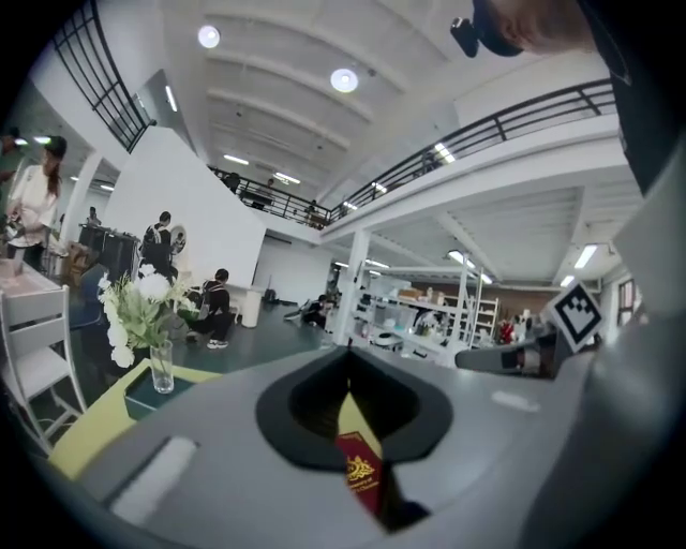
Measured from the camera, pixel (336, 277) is 724cm away.
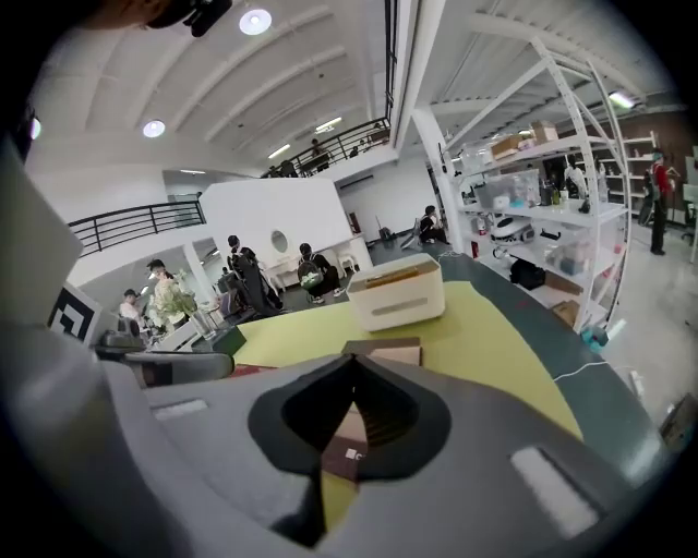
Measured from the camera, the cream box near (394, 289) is 32cm away.
